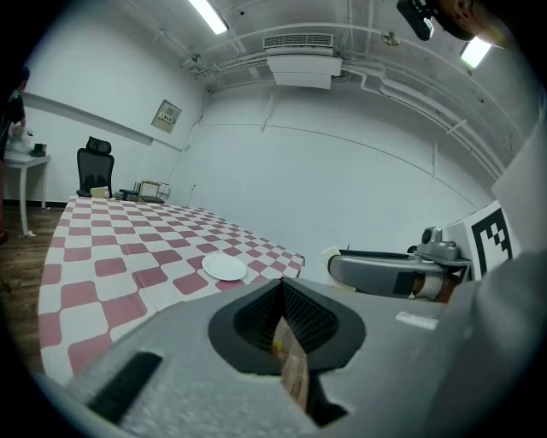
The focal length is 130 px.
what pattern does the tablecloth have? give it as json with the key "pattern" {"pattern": "checkered"}
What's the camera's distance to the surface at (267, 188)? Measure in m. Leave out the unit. 1.72
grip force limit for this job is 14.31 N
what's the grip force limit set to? 14.31 N
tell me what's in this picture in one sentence a wide-angle view from a gripper shows a table with a patterned cloth and a round white plate on it, in a white-walled room with an office chair and a ceiling air conditioner.
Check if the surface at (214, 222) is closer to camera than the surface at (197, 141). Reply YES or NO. YES.
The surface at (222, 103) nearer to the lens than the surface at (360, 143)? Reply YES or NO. NO.
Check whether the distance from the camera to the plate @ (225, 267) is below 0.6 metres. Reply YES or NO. YES.
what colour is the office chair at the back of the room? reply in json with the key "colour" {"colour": "black"}
